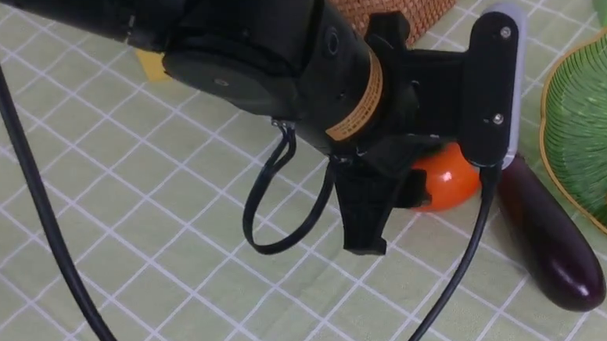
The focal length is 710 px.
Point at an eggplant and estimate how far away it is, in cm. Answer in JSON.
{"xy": [555, 250], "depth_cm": 47.3}
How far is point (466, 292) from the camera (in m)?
0.51
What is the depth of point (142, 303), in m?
0.53
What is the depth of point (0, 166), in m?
0.62
